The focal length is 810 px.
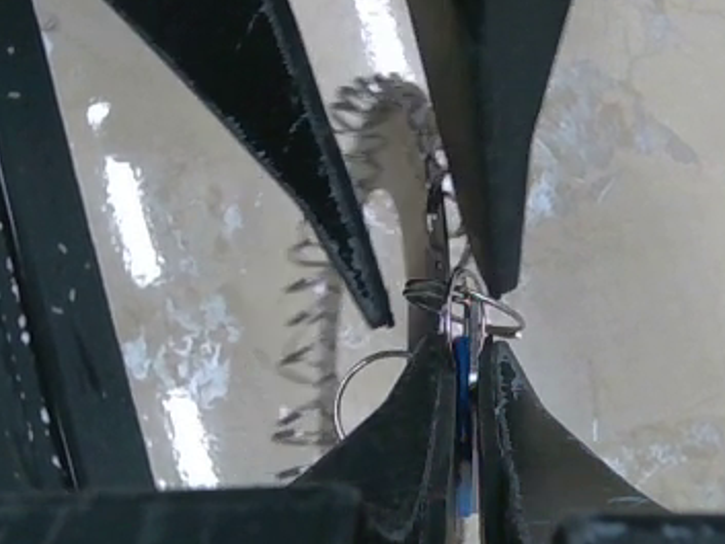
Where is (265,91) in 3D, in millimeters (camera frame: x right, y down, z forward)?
(-13, -24, 111)

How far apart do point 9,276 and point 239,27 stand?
38.4 centimetres

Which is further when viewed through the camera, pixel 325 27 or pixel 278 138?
pixel 325 27

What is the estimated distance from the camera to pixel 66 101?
1.525 ft

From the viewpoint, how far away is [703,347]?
43.4 centimetres

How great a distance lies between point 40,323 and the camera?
44.4 cm

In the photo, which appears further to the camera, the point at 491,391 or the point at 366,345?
the point at 366,345

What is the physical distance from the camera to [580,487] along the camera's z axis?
0.257ft

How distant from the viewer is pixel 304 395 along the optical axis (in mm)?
434

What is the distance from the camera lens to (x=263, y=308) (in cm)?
44.3

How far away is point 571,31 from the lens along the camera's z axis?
468 millimetres

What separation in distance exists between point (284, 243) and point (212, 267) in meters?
0.040

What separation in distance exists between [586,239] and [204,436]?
23.1 centimetres

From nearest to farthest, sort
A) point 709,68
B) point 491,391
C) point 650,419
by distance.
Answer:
1. point 491,391
2. point 650,419
3. point 709,68

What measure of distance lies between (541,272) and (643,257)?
61 mm

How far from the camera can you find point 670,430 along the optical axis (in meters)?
0.427

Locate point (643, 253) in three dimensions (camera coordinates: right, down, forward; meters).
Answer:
(0.160, -0.010, 0.444)

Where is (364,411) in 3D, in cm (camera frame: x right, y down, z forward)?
(0.2, 7.4, 43.3)

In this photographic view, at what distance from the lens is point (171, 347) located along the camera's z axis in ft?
1.445

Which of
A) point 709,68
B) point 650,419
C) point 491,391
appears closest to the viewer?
point 491,391

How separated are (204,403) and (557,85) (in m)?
0.265

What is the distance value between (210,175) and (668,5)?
29.0 centimetres
